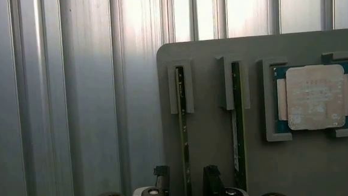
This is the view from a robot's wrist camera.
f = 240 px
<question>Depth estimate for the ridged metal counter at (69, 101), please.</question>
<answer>0.190 m.</answer>
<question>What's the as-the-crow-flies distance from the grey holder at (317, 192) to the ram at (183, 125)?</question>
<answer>0.114 m.</answer>
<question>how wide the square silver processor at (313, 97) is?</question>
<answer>0.038 m.</answer>
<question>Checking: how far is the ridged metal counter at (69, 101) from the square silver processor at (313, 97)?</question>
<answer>0.180 m.</answer>
